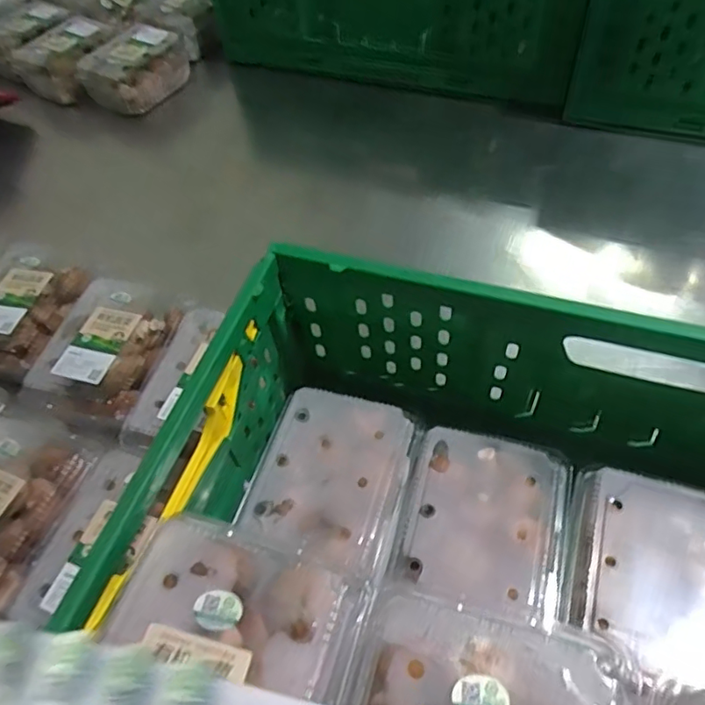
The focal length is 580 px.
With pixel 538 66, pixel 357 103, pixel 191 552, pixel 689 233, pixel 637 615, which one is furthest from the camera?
pixel 357 103

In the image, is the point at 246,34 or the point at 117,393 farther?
the point at 246,34

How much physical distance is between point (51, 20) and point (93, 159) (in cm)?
28.9

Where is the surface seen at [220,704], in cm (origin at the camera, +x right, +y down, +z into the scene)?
(-4.0, 10.6, 17.3)

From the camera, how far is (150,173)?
69.7 cm

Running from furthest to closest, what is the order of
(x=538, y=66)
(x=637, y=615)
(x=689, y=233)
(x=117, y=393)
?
(x=538, y=66) > (x=689, y=233) > (x=117, y=393) > (x=637, y=615)

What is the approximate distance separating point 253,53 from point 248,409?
71.3cm

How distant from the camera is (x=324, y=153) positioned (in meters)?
0.964

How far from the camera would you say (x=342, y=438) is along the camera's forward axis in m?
0.505

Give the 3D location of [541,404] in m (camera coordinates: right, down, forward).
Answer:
(0.166, 0.046, 0.506)

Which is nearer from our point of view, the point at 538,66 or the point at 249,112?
the point at 538,66

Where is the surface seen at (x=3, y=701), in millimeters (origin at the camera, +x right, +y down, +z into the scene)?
(-111, 111, 183)

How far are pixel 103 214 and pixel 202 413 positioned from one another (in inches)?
14.71

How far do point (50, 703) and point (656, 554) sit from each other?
421mm

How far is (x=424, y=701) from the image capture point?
262 millimetres

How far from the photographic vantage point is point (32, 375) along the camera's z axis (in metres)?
0.590

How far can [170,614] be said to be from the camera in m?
0.294

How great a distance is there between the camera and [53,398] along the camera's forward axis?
2.007ft

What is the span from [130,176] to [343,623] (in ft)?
1.887

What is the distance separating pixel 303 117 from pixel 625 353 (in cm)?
63.8

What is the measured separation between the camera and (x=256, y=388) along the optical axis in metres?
0.496

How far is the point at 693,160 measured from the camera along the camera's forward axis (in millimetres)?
801

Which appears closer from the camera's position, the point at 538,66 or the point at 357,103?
the point at 538,66
